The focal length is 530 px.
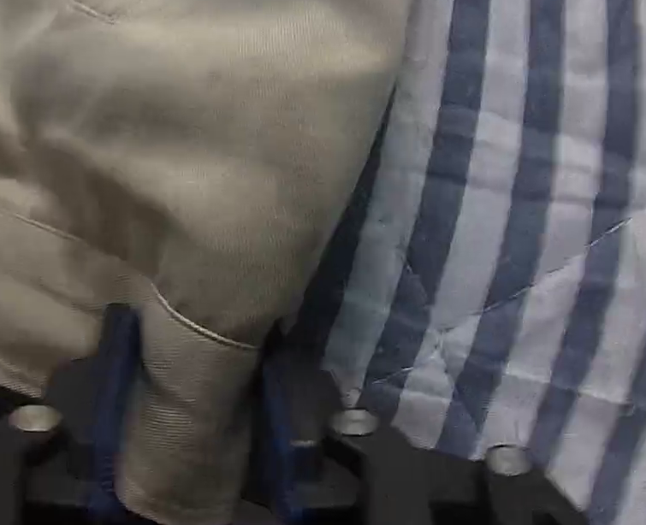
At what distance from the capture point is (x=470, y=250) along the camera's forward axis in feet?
0.393

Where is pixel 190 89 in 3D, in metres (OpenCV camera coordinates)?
(-0.027, -0.036, 0.101)

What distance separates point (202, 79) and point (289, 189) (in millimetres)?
29

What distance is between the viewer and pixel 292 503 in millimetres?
73

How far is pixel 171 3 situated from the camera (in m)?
0.106

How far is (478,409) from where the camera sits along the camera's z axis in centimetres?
11.8

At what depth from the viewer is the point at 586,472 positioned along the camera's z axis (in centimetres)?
11.0

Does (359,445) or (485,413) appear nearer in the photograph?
(359,445)

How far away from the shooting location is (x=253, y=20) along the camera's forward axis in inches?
3.99

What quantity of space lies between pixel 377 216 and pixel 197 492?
3.02 inches

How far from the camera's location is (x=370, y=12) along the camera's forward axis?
103mm

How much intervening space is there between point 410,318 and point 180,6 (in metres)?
0.090

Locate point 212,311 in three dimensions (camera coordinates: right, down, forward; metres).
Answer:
(-0.021, 0.010, 0.102)

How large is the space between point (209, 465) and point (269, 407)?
28 mm

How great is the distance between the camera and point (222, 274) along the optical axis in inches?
3.97

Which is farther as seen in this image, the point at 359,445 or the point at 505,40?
the point at 505,40

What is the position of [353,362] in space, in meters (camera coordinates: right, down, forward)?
(0.008, 0.024, 0.127)

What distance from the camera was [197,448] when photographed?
0.106 metres

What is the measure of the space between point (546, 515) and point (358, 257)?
0.077m
